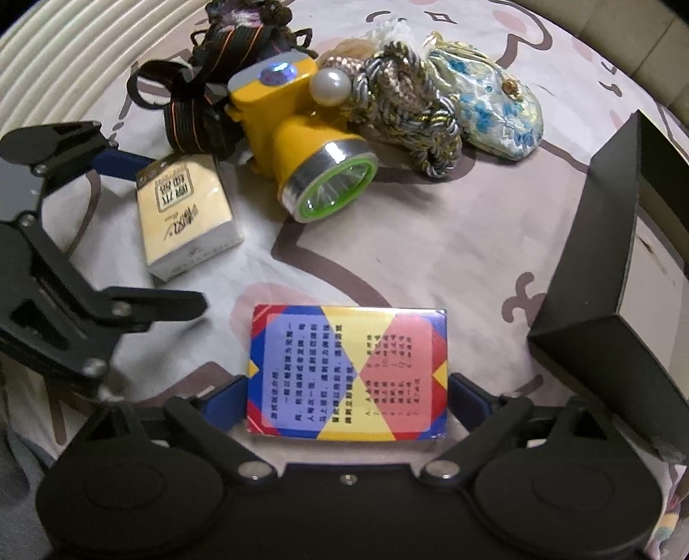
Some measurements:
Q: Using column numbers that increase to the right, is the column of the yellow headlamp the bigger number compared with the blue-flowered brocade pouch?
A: no
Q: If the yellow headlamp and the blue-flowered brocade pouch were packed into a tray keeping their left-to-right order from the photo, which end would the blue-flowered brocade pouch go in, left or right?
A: right
